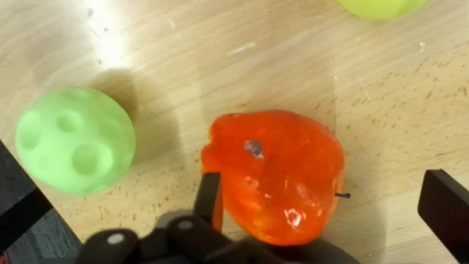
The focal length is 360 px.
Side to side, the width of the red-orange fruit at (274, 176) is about 7.6 centimetres.
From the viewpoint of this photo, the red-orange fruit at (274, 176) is 18.1 centimetres away.
